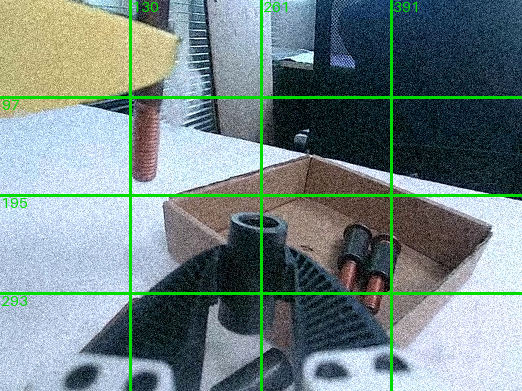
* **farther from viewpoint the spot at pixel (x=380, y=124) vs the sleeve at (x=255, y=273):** spot at pixel (x=380, y=124)
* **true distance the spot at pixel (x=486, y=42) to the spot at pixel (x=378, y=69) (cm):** 15.7
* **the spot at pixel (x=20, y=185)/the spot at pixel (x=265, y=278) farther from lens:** spot at pixel (x=20, y=185)
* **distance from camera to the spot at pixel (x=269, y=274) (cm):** 11.6
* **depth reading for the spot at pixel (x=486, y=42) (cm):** 54.2
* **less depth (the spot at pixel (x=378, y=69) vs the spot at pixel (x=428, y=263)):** spot at pixel (x=428, y=263)
